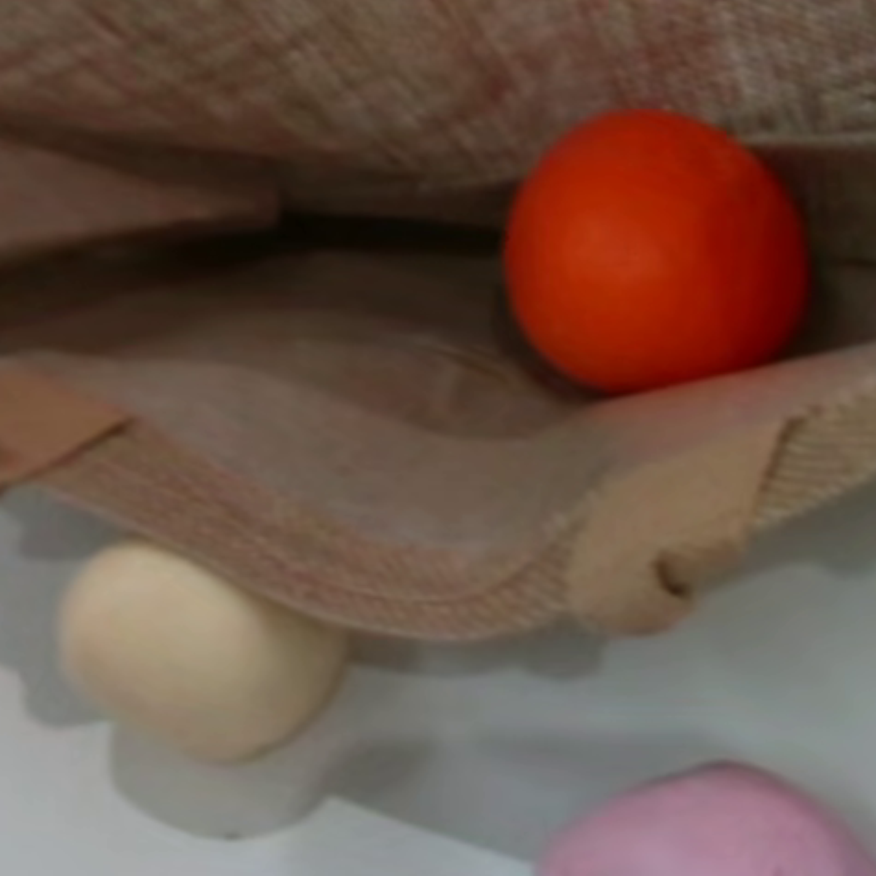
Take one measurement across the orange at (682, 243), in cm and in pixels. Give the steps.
Actual span ≈ 7.6 cm
Opposite edges: (505, 269), (801, 226)
Span in the image = √((801 − 505)² + (269 − 226)²) = 299 px
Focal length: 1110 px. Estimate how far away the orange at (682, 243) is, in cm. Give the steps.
Distance from the camera = focal length × actual span ÷ span in the image = 1110 × 7.6 ÷ 299 = 28.2 cm
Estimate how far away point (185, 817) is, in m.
0.236
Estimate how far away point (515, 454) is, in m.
0.277
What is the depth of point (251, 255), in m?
0.366
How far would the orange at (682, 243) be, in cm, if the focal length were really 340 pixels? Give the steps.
Distance from the camera = focal length × actual span ÷ span in the image = 340 × 7.6 ÷ 299 = 8.6 cm
